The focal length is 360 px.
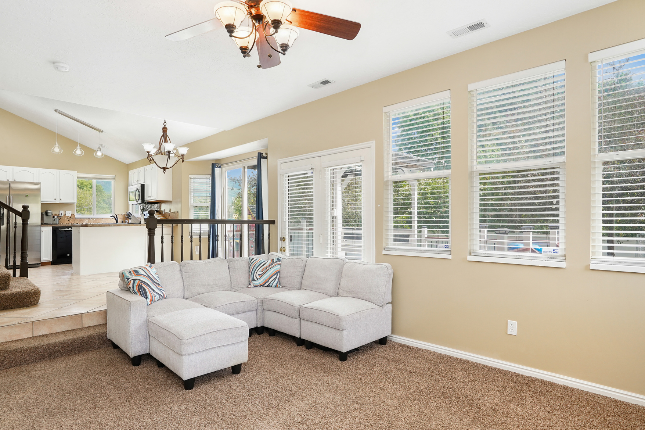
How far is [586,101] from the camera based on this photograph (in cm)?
269

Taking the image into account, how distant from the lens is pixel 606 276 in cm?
258

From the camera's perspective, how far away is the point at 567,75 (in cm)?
277

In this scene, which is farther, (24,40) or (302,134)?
(302,134)

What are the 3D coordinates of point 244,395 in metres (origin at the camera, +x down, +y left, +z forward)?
(1.27, 0.55, 2.51)

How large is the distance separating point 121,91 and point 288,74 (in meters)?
1.97

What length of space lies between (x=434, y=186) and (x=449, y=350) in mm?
1545

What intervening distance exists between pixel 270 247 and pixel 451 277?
277 cm

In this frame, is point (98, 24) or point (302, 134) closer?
point (98, 24)

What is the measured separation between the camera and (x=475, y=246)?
3.26 metres

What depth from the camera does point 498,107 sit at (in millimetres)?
3154

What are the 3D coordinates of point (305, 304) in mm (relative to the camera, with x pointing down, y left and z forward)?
(877, 168, 3506)

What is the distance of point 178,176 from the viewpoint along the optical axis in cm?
773

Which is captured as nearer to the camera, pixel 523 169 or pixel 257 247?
pixel 523 169

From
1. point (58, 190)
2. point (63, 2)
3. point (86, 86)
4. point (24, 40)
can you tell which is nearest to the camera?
point (63, 2)

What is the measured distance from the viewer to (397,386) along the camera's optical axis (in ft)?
8.76

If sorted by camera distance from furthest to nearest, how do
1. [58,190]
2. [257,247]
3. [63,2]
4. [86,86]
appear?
[58,190], [257,247], [86,86], [63,2]

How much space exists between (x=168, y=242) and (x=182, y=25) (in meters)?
5.46

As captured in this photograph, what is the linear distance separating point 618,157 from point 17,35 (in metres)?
4.61

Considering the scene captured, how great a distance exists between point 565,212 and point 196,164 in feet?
22.3

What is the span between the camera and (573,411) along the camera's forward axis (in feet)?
7.68

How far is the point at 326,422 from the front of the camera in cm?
216

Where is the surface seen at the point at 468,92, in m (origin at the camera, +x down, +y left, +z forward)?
(-1.09, -1.30, 3.28)
